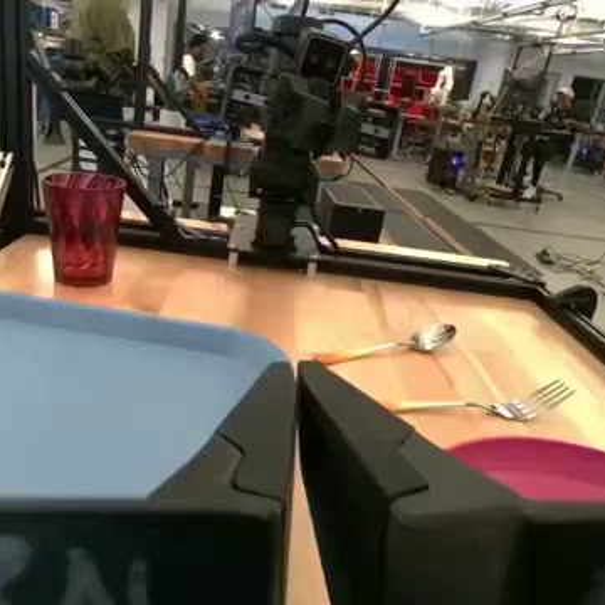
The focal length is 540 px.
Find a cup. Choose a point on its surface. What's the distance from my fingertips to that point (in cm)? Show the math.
Where the fingertips would meet: at (292, 395), depth: about 10.9 cm
Cup: at (84, 194), depth: about 56.5 cm
Ahead = object depth - fingertip depth = 56.5 - 10.9 = 45.6 cm
Right of the fingertips: about -17.4 cm
Down from the fingertips: about -13.4 cm
Straight-line distance = sqrt(ahead^2 + right^2 + down^2) = sqrt(45.6^2 + (-17.4)^2 + (-13.4)^2) = 50.6 cm
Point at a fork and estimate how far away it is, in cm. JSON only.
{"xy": [526, 409], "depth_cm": 46.7}
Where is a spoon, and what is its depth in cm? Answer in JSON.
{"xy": [436, 335], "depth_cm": 57.9}
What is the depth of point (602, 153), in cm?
509.5
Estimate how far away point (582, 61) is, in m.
4.871
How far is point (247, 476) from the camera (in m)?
0.063
